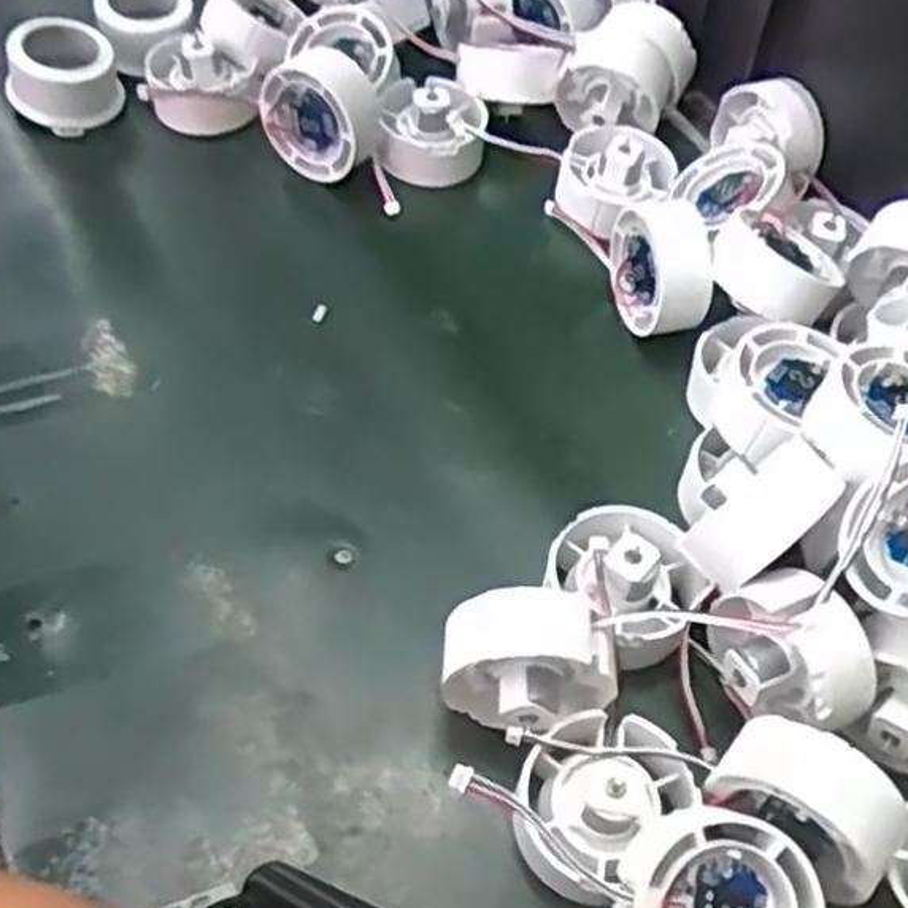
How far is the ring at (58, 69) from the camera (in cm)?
49.9
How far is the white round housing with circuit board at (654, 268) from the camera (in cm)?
44.0
